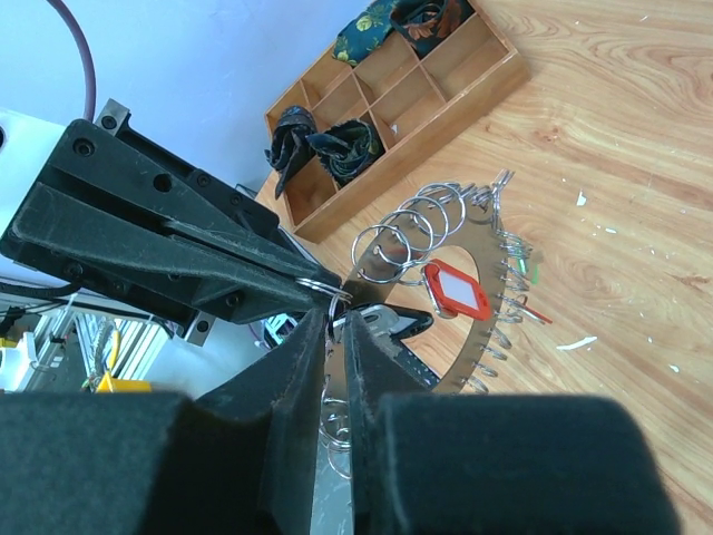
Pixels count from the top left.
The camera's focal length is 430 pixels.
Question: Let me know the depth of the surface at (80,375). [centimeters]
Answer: 105.6

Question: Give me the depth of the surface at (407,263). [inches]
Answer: 6.8

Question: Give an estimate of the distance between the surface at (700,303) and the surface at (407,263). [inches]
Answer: 11.7

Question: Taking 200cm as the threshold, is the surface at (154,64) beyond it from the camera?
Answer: Nope

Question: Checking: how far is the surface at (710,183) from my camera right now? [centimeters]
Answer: 35.1

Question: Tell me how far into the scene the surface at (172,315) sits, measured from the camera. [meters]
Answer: 0.211

